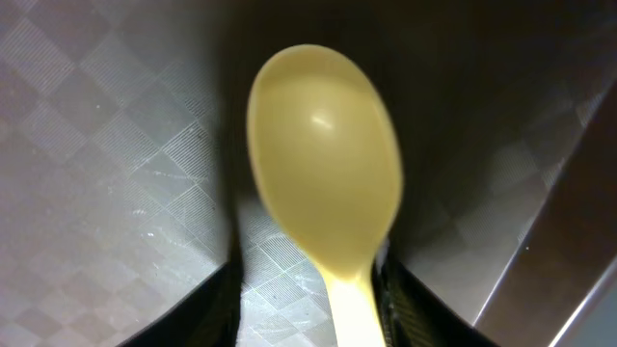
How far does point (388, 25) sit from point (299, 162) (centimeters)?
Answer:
3.5 centimeters.
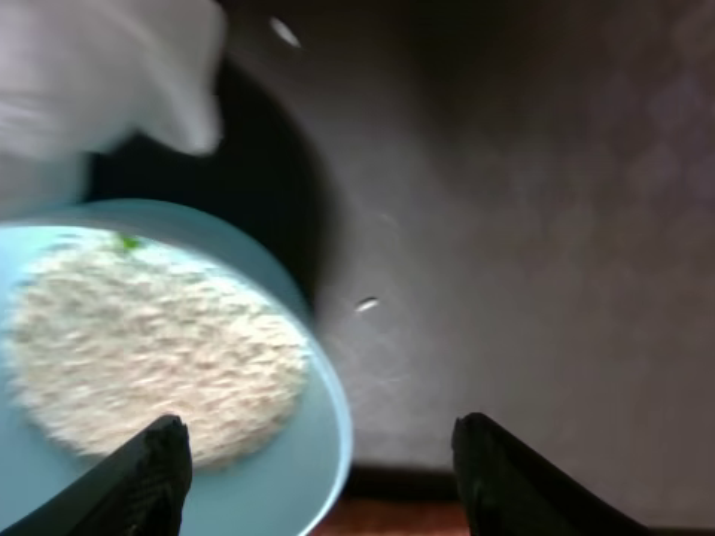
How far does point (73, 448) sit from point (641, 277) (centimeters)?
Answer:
19.1 centimeters.
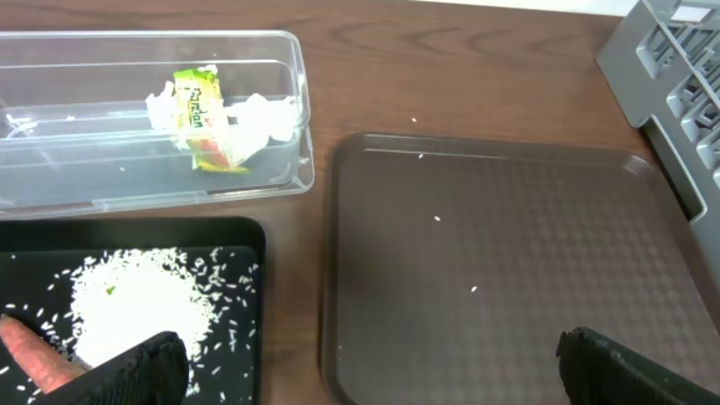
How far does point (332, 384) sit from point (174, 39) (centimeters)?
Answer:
35.2 centimeters.
